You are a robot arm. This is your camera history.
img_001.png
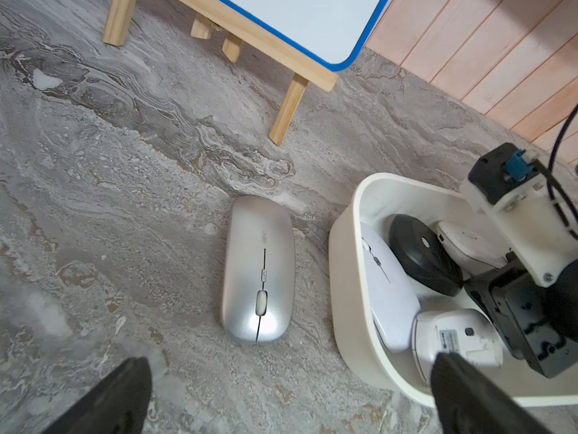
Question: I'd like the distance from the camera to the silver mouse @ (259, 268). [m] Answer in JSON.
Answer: {"result_m": 0.221}

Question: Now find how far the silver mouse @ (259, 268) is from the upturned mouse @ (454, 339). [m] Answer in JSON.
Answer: {"result_m": 0.166}

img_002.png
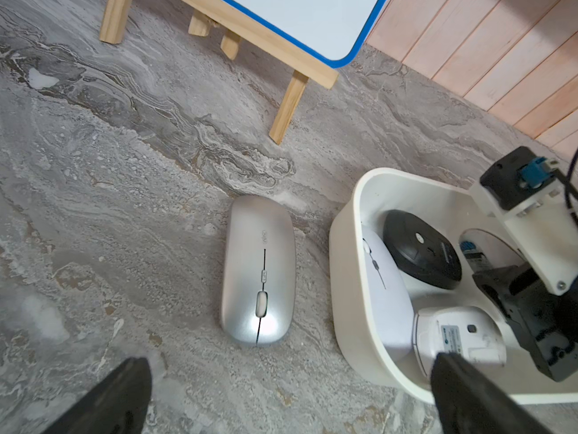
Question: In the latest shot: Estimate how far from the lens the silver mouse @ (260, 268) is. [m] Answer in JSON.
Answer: {"result_m": 0.218}

